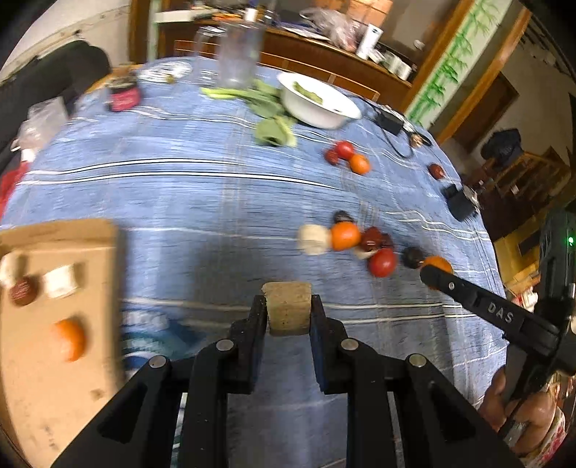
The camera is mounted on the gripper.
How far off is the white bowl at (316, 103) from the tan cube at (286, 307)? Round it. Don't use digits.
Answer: Twelve inches
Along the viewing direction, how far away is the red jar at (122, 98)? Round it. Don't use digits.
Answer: Ten inches
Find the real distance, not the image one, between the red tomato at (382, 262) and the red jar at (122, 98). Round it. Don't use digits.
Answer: Eighteen inches
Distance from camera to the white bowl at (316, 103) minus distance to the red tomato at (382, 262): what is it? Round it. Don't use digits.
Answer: Three inches
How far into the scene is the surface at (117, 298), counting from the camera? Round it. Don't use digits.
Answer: Five inches
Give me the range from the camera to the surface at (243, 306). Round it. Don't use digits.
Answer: Seven inches
